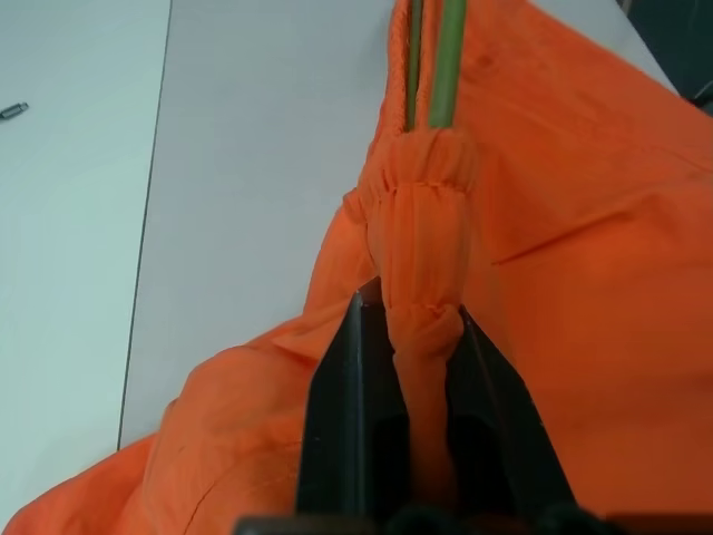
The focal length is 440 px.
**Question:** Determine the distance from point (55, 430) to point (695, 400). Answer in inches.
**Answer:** 13.6 inches

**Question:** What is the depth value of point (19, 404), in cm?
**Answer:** 29.5 centimetres

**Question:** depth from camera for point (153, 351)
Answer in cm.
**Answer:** 28.1 centimetres

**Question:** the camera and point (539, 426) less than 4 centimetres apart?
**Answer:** Nope

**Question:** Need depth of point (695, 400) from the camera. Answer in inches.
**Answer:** 6.8 inches

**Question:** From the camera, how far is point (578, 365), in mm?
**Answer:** 190 millimetres

